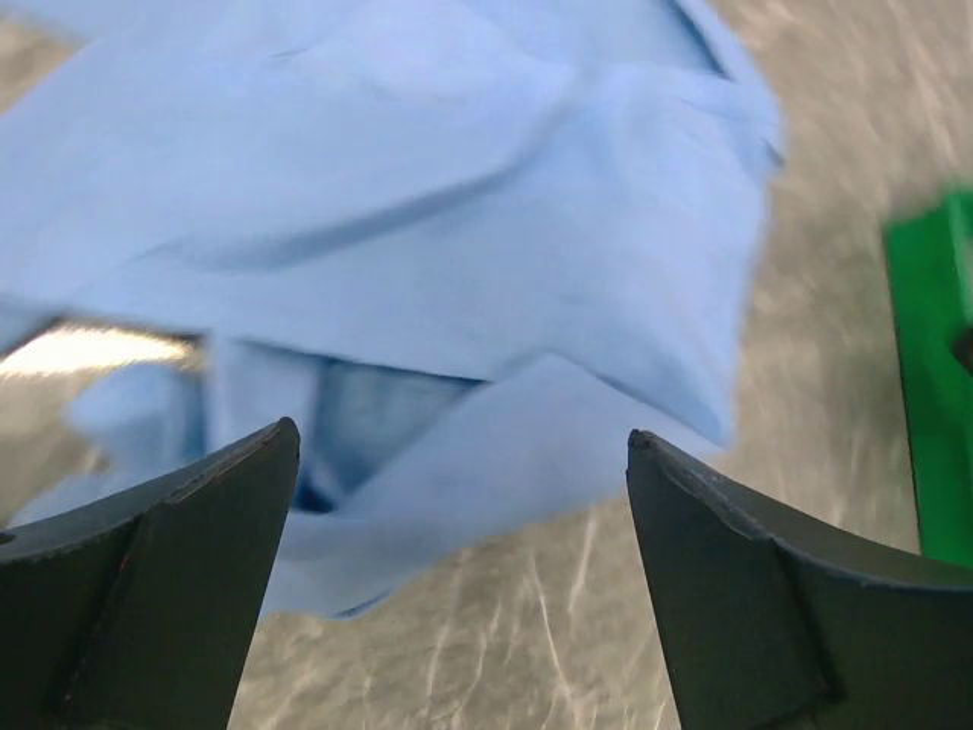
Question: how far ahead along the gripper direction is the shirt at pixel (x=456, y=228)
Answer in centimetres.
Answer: Around 18.5 centimetres.

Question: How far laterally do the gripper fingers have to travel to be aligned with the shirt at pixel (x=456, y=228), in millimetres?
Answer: 12 millimetres to the left.

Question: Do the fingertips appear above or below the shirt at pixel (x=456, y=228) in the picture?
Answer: Below.

